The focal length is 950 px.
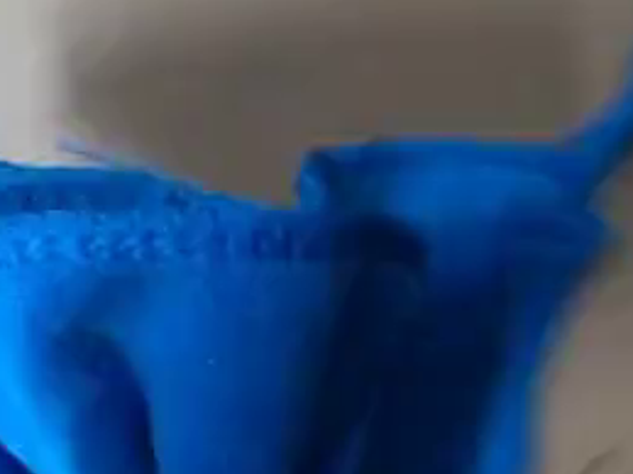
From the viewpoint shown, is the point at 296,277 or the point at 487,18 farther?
the point at 487,18

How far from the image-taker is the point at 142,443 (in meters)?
0.12

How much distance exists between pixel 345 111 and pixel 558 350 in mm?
66

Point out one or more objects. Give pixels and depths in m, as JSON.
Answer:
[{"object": "blue cloth", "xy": [169, 367], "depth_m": 0.120}]

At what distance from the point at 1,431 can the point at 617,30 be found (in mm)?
120

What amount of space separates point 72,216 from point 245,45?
6.2 centimetres

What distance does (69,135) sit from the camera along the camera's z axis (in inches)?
6.83

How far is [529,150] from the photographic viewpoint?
0.572ft

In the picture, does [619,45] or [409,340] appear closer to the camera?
[409,340]

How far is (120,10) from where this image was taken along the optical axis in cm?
16.4

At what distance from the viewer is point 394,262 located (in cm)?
12.9

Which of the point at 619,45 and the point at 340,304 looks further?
the point at 619,45

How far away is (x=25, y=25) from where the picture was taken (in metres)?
0.17

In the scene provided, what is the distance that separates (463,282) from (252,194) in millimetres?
47

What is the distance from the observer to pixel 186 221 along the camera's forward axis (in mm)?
115

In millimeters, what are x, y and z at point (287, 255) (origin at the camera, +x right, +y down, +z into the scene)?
(-4, 2, 118)

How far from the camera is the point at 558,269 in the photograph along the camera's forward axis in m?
0.18

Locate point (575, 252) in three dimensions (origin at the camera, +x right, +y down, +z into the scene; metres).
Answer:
(0.048, 0.003, 0.180)
